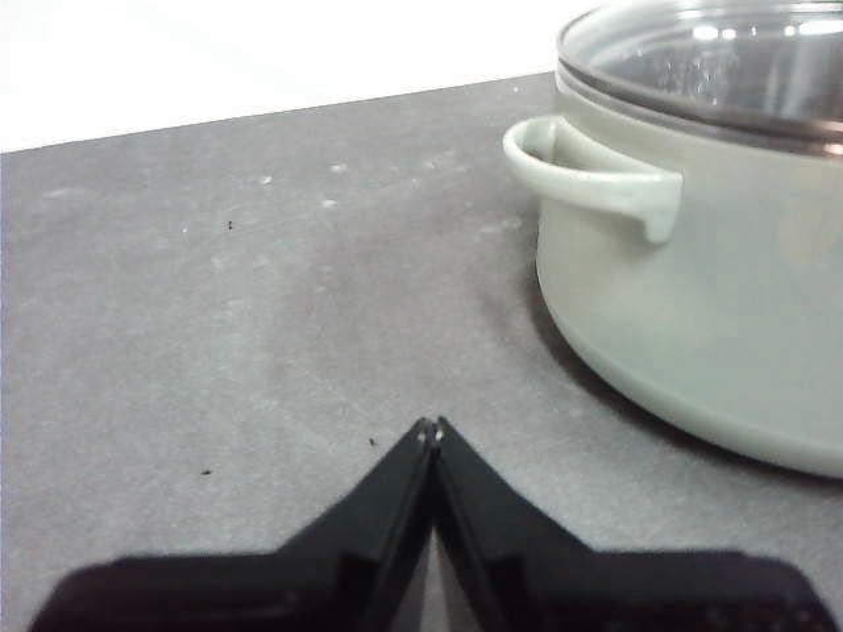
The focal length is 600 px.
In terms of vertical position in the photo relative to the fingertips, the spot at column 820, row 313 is further up.
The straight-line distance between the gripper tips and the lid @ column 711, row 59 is 0.288 metres.
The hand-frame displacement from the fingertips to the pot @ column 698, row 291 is 0.091 metres to the right, 0.008 metres up and 0.079 metres forward.
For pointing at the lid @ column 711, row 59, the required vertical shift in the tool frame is up.
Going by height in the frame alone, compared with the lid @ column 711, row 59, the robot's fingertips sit lower.
